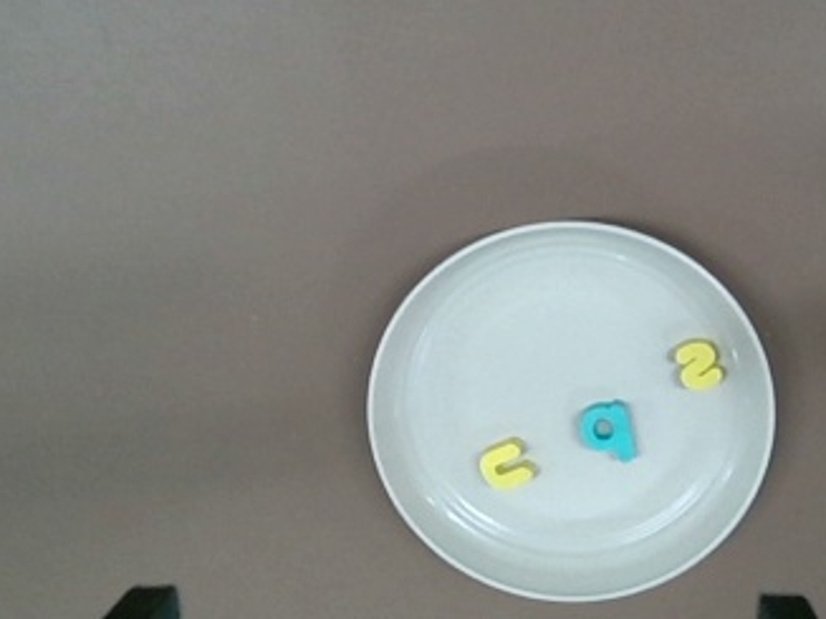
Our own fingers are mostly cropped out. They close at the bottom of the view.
Determine if the end effector, advanced 0.15 m along its pointing direction, would still be short of the beige plate at (539, 309).
[A] No
[B] Yes
[B] Yes
How far does the beige plate at (539, 309) sit to either side of the jaws? Report lengths in meters.
right: 0.013 m
